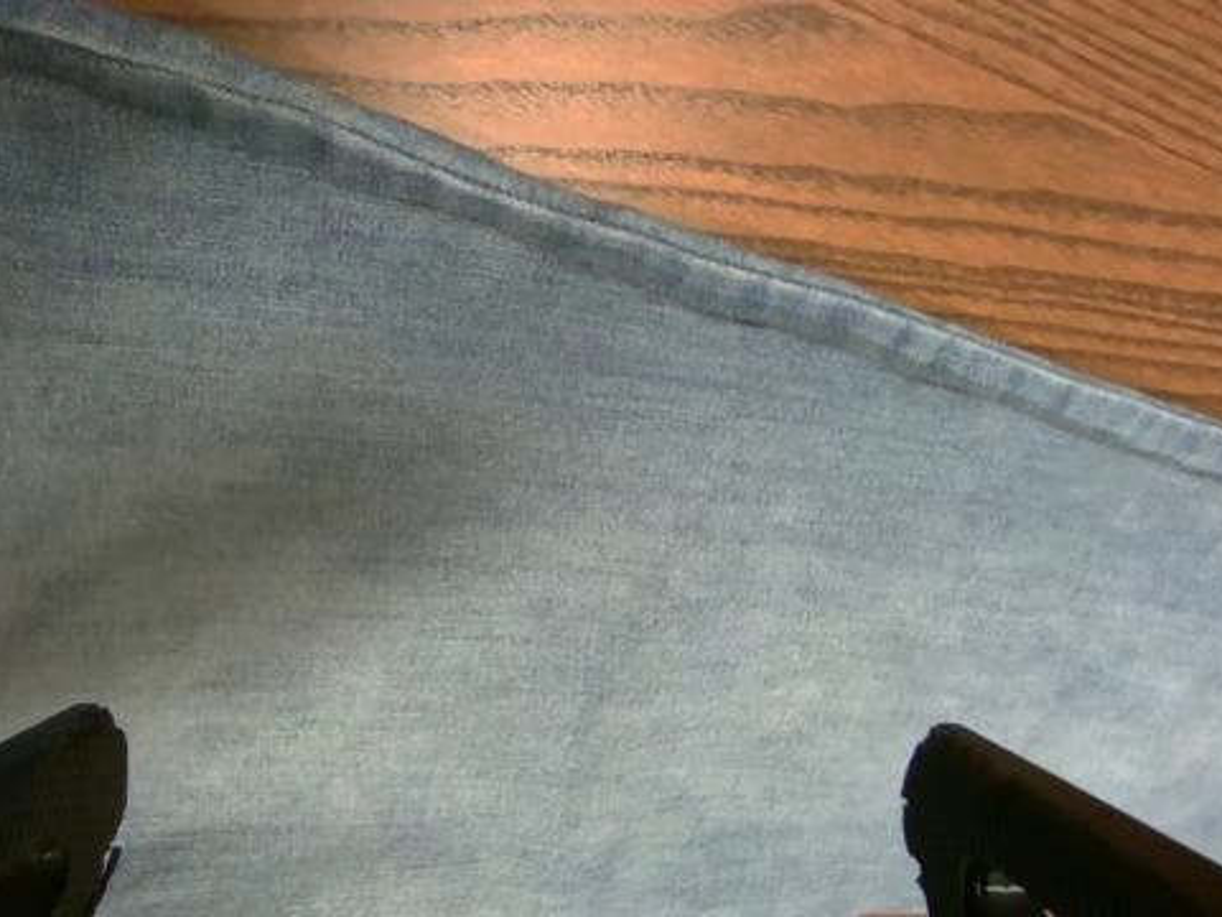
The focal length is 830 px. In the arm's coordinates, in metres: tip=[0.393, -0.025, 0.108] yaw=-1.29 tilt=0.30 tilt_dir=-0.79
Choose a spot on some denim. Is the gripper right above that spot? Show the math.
Denim: pixel (528, 531)
Spot straight below the gripper: (395, 454)
Offset right in the picture ≈ 0.034 m
Offset up in the picture ≈ -0.023 m
Picture right, in the arm's axes = (cos(yaw), sin(yaw)) = (cos(-1.29), sin(-1.29)) = (0.277, -0.961)
Picture up, in the arm's axes = (-sin(yaw), cos(yaw)) = (0.961, 0.277)
Move = offset right × picture right + offset up × picture up = 0.034 × (0.277, -0.961) + (-0.023) × (0.961, 0.277) = (-0.013, -0.039) m
Target = tip + move = (0.393, -0.025) + (-0.013, -0.039) = (0.380, -0.064) m
Length of the move = √((-0.013)² + (-0.039)²) = 0.041 m
Lined up (within 0.02 m)? 0.041 ≥ 0.02, so no
